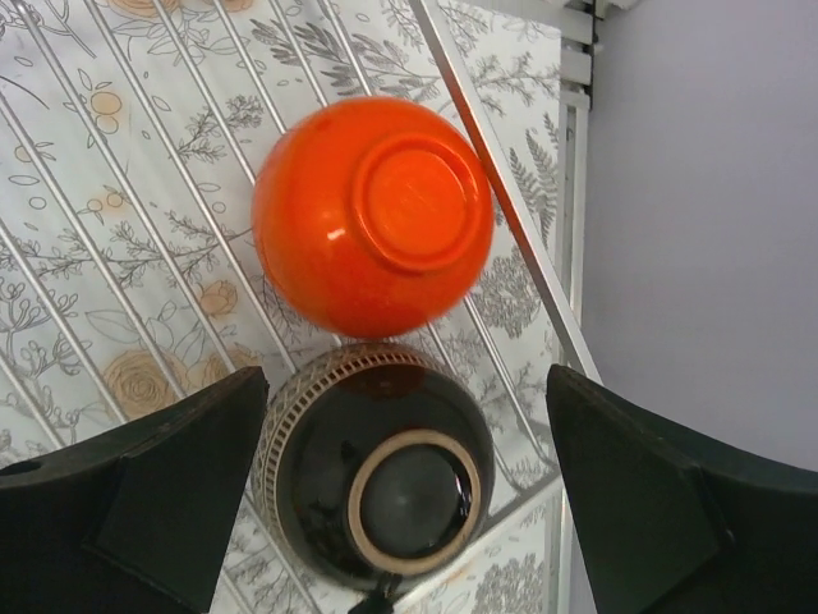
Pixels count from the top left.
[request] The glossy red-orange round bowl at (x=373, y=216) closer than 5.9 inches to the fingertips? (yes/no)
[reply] yes
